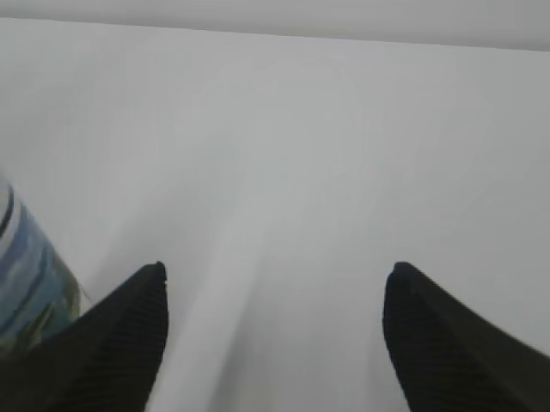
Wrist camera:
Pixel (368, 388) and pixel (520, 202): which one is nearer to the camera? Answer: Pixel (368, 388)
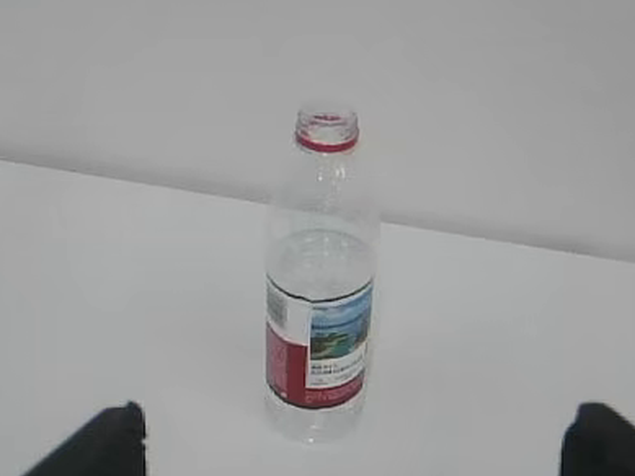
Pixel (392, 274) and pixel (439, 409): which one is nearer to the camera? Answer: Pixel (439, 409)
